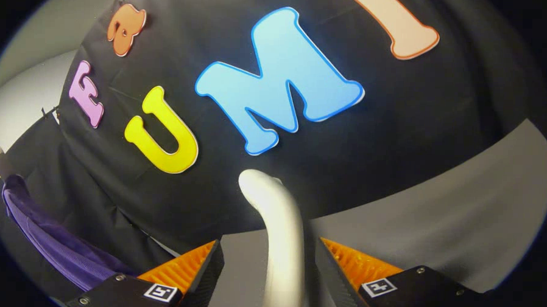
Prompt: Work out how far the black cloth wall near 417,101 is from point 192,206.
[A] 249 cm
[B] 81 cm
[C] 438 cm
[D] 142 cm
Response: [B]

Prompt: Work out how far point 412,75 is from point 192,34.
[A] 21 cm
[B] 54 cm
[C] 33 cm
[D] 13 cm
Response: [B]

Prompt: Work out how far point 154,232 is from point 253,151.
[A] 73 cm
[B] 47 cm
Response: [A]

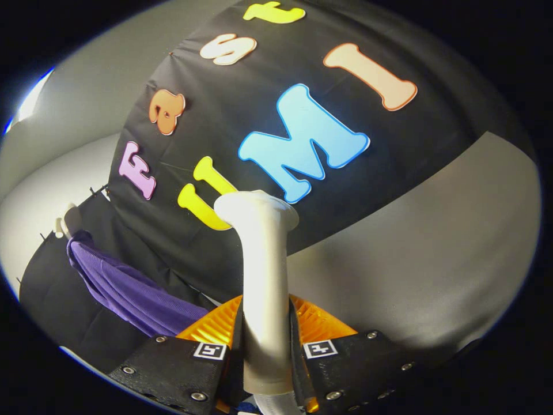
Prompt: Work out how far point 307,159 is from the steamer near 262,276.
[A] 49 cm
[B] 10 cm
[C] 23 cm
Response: [A]

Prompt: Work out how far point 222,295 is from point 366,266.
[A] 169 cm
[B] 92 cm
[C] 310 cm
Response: [B]

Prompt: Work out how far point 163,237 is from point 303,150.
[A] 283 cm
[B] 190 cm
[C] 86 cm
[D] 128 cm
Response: [C]

